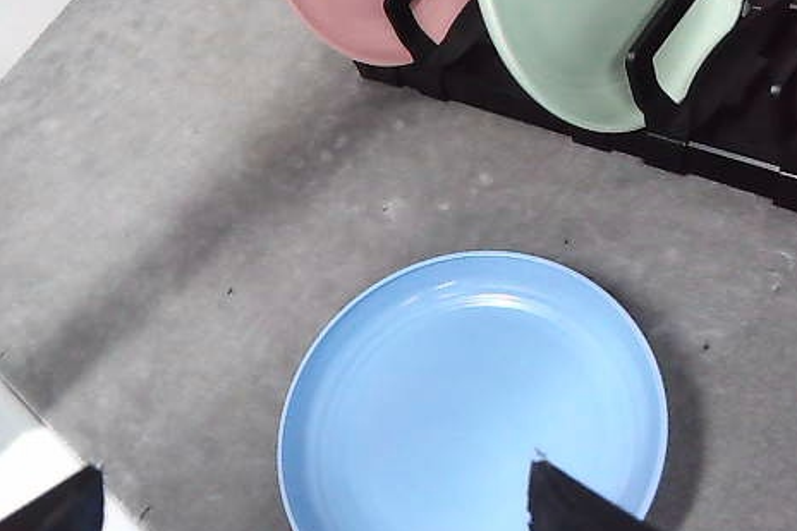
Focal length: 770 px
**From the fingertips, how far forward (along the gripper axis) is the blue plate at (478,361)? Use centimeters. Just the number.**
27.5

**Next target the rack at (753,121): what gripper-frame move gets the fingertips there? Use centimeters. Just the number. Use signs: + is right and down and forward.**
[22.9, -1.4, 31.0]

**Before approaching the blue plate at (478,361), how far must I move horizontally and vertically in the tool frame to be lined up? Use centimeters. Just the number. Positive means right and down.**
[8.8, 10.9]

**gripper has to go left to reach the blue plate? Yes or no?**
no

